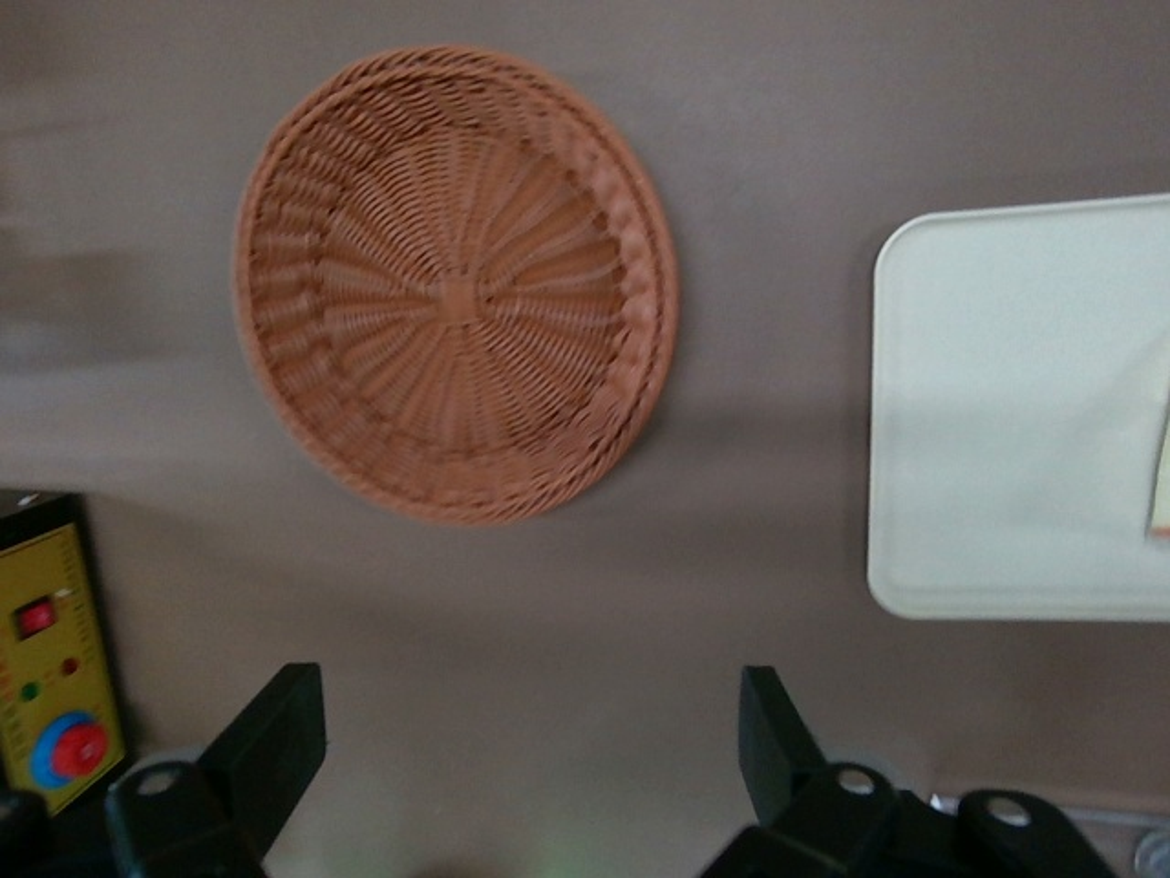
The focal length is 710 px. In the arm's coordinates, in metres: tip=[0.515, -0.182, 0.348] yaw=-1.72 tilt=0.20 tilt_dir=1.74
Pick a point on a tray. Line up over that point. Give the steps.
Tray: at (995, 419)
Where the gripper would land: (662, 413)
Error right in the image ≈ 0.213 m
Error up in the image ≈ 0.000 m
Image right, in the arm's axes = (cos(yaw), sin(yaw)) = (cos(-1.72), sin(-1.72)) = (-0.149, -0.989)
Image up, in the arm's axes = (-sin(yaw), cos(yaw)) = (0.989, -0.149)
Move = error right * image right + error up * image up = 0.213 * (-0.149, -0.989) + 0.000 * (0.989, -0.149) = (-0.032, -0.211) m
Target = tip + move = (0.515, -0.182) + (-0.032, -0.211) = (0.483, -0.393) m
Distance to move = sqrt((-0.032)^2 + (-0.211)^2) = 0.213 m
Already lined up (within 0.02 m)? 0.213 >= 0.02, so no
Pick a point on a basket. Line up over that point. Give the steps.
Basket: at (456, 284)
Where the gripper would land: (662, 413)
Error right in the image ≈ -0.139 m
Error up in the image ≈ 0.088 m
Image right, in the arm's axes = (cos(yaw), sin(yaw)) = (cos(-1.72), sin(-1.72)) = (-0.149, -0.989)
Image up, in the arm's axes = (-sin(yaw), cos(yaw)) = (0.989, -0.149)
Move = error right * image right + error up * image up = -0.139 * (-0.149, -0.989) + 0.088 * (0.989, -0.149) = (0.108, 0.124) m
Target = tip + move = (0.515, -0.182) + (0.108, 0.124) = (0.623, -0.058) m
Distance to move = sqrt(0.108^2 + 0.124^2) = 0.164 m
Already lined up (within 0.02 m)? 0.164 >= 0.02, so no
